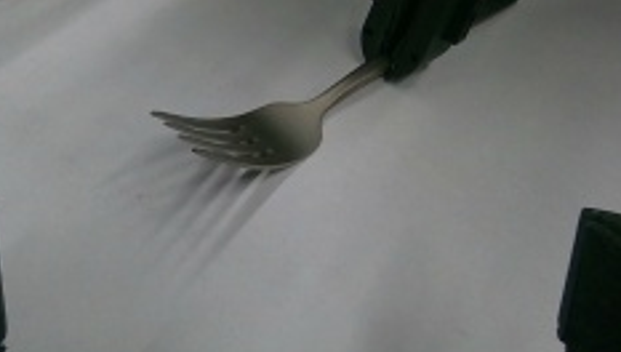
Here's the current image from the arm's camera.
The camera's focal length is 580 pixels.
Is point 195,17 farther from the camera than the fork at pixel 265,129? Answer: Yes.
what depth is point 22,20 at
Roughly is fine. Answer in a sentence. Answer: The distance between the camera and point 22,20 comes out to 189 millimeters.
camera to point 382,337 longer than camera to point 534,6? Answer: No.
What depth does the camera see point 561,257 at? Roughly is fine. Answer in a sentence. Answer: The estimated depth of point 561,257 from the camera is 175 millimeters.
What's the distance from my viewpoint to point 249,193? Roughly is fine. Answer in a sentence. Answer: The estimated depth of point 249,193 from the camera is 163 millimeters.
